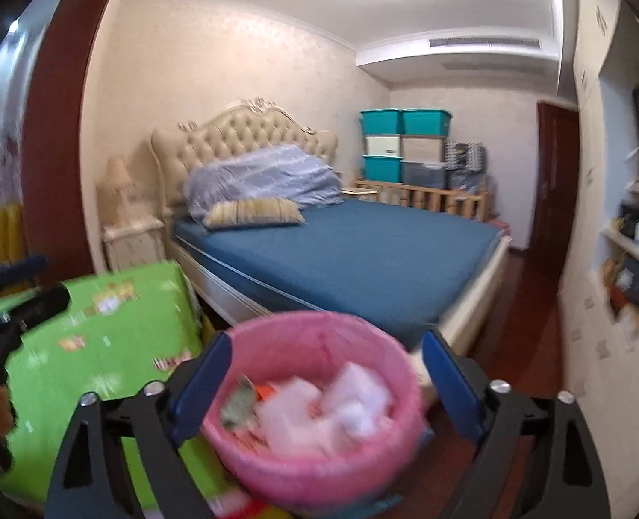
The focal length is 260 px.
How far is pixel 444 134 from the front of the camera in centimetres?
261.5

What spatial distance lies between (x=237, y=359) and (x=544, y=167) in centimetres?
363.5

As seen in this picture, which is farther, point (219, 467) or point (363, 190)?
point (363, 190)

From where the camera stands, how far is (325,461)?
0.14 m

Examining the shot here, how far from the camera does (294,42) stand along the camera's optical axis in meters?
2.27

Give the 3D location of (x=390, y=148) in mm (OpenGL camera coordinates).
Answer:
(893, 1423, -3066)

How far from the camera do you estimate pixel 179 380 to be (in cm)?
7.5

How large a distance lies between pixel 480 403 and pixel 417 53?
3698 millimetres

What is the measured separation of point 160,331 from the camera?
0.32 m

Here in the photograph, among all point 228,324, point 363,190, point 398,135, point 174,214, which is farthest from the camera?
point 363,190

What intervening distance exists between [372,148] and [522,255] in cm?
252.1

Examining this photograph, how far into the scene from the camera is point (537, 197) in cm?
241.2

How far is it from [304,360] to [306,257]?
0.64m

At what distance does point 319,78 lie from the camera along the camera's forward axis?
266.0 cm

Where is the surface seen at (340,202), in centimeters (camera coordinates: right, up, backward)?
(18.7, 50.5, -228.8)

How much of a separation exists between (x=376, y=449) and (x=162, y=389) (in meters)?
0.15

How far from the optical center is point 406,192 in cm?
305.6

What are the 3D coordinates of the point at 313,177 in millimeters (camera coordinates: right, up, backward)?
(-47, 664, -2060)

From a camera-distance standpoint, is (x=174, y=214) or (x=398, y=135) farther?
(x=398, y=135)

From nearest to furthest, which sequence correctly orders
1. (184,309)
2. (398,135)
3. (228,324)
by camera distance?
(184,309) → (228,324) → (398,135)

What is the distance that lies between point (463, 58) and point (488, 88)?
687mm

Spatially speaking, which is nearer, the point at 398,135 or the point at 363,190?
the point at 398,135

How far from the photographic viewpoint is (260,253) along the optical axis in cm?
102.2
